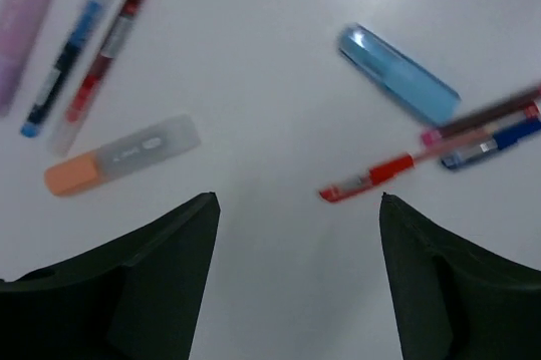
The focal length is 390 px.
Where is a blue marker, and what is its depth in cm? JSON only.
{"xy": [398, 73], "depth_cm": 24.2}
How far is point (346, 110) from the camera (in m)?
0.261
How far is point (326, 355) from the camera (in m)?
0.301
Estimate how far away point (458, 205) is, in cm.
26.6
